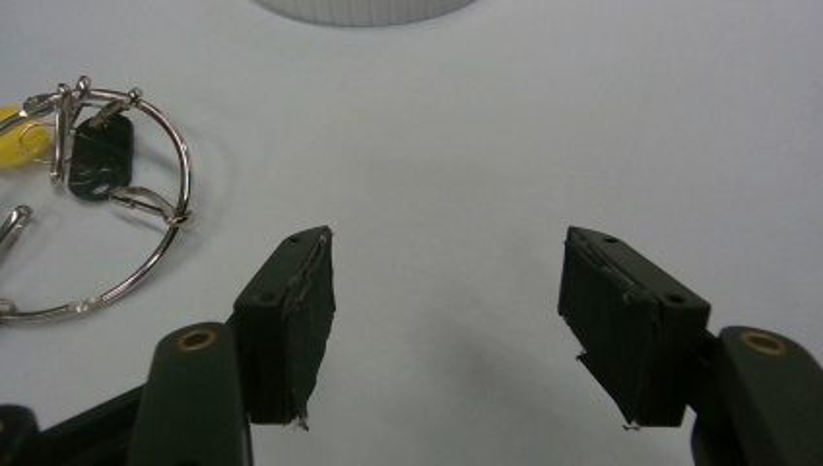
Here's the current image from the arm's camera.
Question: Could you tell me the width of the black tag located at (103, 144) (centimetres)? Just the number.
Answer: 2.2

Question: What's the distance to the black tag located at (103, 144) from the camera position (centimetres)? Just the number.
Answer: 17.2

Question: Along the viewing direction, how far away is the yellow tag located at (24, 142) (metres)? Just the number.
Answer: 0.166

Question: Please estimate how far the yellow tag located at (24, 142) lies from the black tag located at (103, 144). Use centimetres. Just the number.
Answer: 2.7

